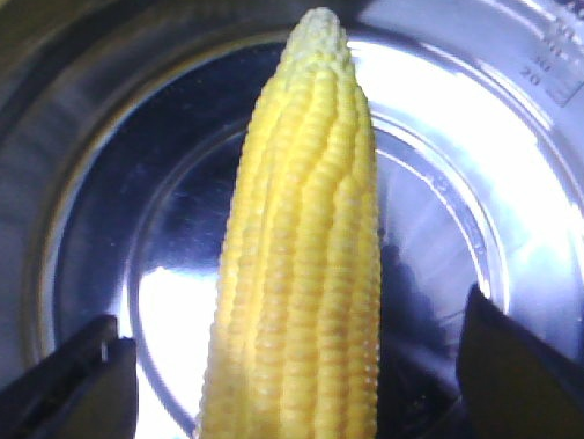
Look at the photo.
Prompt: So how far away from us is the steel inner bowl at <34, 163> in this picture, in centimeters? A rough figure will do.
Response: Approx. 18 cm

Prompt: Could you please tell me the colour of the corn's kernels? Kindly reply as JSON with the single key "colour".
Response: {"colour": "yellow"}

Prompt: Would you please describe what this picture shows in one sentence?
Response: An ear of yellow corn is seen from above over a shiny metal pot or bowl, with dark gripper fingers at the lower left and right edges.

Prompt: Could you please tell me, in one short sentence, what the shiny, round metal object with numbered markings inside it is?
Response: It is a metal pot or bowl.

